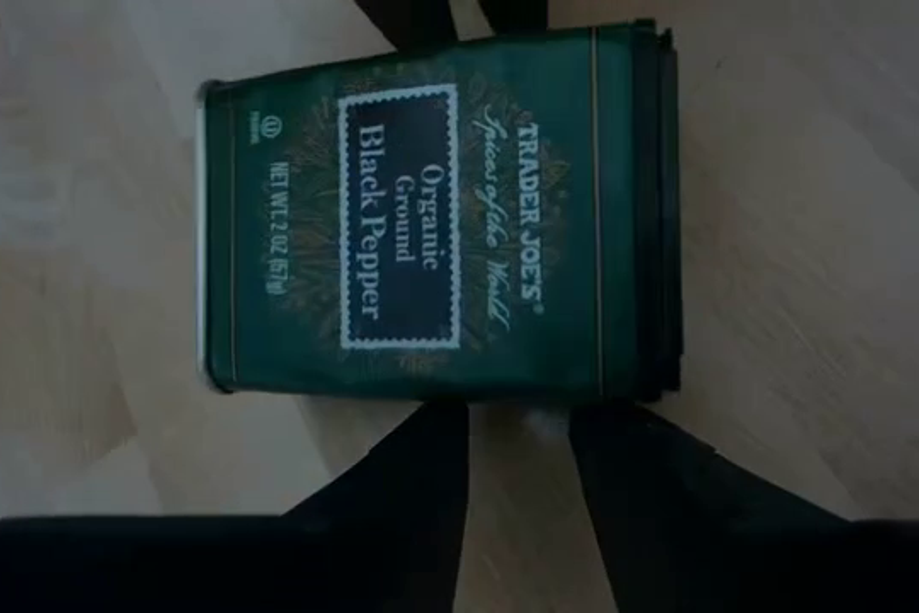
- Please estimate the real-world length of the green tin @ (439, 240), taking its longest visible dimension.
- 3.0 inches.
